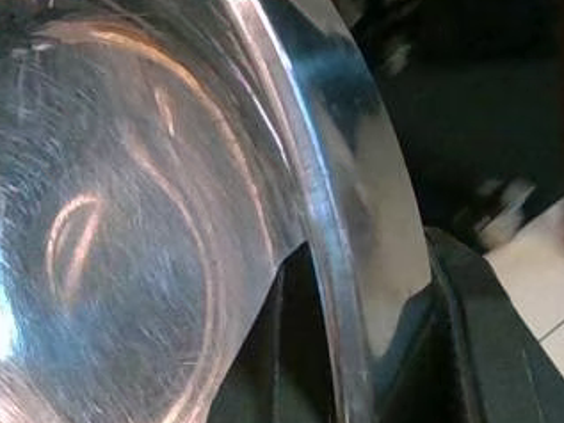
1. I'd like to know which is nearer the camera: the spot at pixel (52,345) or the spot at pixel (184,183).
spot at pixel (184,183)
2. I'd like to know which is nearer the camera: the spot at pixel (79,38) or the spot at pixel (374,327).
spot at pixel (374,327)
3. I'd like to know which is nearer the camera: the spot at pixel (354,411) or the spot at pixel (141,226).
spot at pixel (354,411)
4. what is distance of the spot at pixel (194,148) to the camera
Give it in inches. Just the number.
4.6
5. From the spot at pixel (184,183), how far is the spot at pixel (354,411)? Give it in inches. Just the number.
2.4
